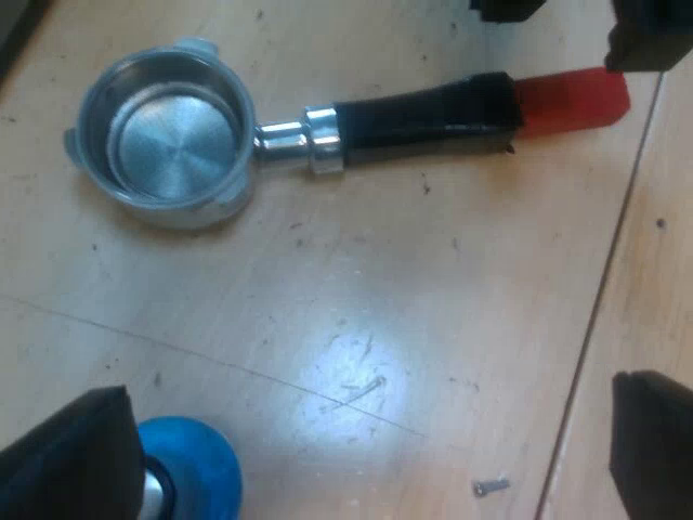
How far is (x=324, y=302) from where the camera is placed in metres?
0.254

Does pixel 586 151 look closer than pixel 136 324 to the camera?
No

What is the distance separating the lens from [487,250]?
0.267 m

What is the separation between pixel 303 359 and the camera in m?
0.247

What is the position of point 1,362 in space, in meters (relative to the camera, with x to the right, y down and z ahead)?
(-0.125, 0.030, 0.234)

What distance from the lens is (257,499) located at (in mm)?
232

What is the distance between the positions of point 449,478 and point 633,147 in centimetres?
16.2

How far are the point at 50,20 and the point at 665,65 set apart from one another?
0.234 metres

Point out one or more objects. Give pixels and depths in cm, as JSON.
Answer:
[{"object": "blue tamper", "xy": [193, 472], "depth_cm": 20.1}, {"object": "holder", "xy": [325, 135], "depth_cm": 24.5}, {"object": "small loose screw", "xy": [491, 488], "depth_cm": 24.2}]

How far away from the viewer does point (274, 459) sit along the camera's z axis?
23.6 cm

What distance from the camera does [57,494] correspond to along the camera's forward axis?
9.2 cm

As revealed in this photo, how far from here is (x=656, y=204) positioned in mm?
281

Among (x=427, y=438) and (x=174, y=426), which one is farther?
(x=427, y=438)

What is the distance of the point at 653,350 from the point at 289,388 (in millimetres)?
145

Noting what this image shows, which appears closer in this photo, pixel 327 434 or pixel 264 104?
pixel 327 434

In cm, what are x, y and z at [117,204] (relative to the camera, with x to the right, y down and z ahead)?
(-9.2, -2.8, 25.5)

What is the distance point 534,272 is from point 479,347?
40mm

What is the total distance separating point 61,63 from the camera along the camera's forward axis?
0.877 feet
